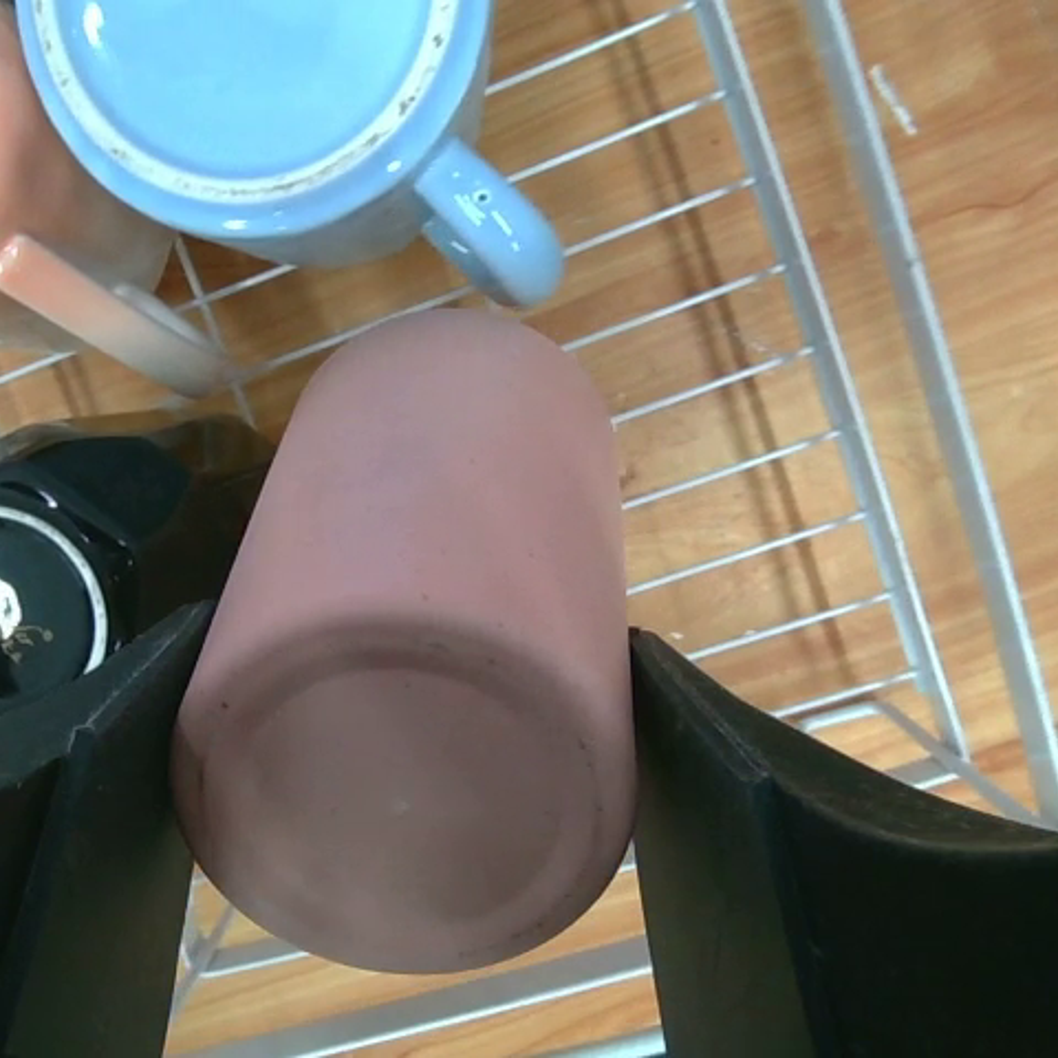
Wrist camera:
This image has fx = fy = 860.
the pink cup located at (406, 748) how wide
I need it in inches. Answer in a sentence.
Edge to edge, the pink cup located at (406, 748) spans 2.2 inches.
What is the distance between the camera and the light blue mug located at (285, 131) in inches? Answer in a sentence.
The light blue mug located at (285, 131) has a depth from the camera of 7.0 inches.
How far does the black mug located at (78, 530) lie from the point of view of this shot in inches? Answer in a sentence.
Measured from the camera, the black mug located at (78, 530) is 6.5 inches away.
